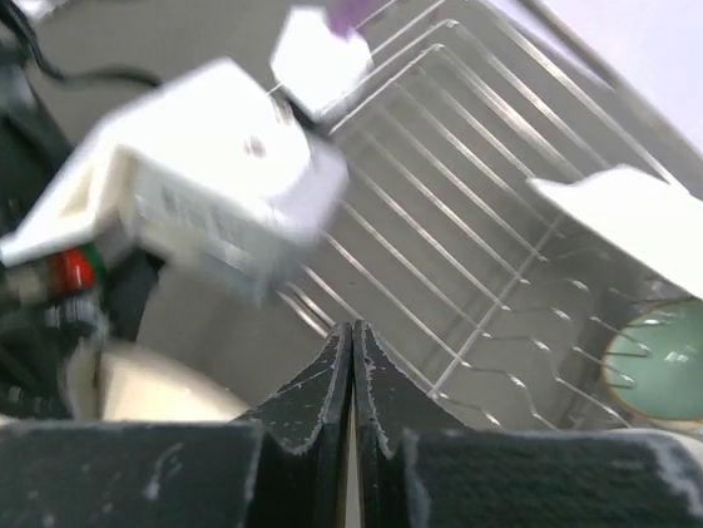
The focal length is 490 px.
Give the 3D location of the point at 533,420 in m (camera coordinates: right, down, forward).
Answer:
(0.148, 0.127, 0.393)

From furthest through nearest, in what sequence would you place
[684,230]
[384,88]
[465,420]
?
1. [384,88]
2. [465,420]
3. [684,230]

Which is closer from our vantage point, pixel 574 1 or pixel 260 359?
pixel 260 359

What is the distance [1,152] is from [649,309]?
45.7 cm

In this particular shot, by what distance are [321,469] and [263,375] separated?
321mm

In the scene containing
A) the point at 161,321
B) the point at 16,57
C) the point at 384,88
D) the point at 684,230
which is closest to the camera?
the point at 16,57

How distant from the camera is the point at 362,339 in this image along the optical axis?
0.124 meters

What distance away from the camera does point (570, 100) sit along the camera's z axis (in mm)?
514

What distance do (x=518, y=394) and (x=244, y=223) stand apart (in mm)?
343

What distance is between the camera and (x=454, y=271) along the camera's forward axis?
416 millimetres

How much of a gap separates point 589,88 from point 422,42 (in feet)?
0.647

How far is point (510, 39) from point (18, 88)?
50.1cm

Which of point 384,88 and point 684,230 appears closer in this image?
point 684,230

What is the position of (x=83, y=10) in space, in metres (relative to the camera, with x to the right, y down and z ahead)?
(-0.219, -0.206, 0.402)

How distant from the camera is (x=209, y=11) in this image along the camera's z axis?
43.3 centimetres

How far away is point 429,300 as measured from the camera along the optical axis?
0.402m

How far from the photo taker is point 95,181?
124mm

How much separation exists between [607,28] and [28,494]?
592 mm

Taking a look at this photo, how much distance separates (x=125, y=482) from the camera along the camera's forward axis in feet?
0.105

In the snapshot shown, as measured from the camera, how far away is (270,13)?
449mm

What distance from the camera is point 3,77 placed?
13.5 centimetres

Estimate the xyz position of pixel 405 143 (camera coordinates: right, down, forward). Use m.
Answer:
(0.049, -0.109, 0.443)

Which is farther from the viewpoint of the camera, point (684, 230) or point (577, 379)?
point (577, 379)
